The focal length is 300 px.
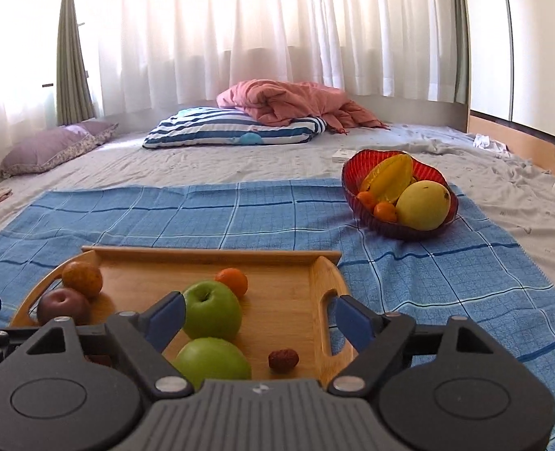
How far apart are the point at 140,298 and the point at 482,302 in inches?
16.34

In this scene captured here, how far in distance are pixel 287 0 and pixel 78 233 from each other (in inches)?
60.36

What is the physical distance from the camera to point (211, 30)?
136.4 centimetres

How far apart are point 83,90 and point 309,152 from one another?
139.4 cm

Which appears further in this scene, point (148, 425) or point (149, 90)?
point (149, 90)

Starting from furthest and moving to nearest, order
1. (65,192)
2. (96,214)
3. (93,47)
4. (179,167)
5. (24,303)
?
(93,47)
(179,167)
(65,192)
(96,214)
(24,303)

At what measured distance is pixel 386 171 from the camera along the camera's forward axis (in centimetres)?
49.6

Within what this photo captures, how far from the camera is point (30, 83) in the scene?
1.083 m

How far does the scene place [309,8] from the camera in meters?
1.320

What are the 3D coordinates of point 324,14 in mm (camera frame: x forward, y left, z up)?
(1303, -262, 1098)

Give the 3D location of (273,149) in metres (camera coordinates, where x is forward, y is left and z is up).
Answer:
(1.003, 0.014, 0.255)

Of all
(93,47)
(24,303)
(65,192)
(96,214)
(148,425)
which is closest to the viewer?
(148,425)

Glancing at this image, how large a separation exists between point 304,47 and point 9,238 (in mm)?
1566

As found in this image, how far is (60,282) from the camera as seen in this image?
12.79 inches

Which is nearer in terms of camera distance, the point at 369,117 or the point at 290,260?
the point at 290,260

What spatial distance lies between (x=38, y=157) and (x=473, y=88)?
2.142 meters

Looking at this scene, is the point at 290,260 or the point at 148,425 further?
the point at 290,260

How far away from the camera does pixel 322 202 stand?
22.66 inches

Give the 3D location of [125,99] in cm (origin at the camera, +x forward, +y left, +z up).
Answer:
(151.4, 88.0, 74.2)

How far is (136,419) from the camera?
44 mm

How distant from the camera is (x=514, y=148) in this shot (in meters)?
1.010

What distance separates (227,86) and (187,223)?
125.3 cm

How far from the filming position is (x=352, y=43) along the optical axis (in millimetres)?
1387
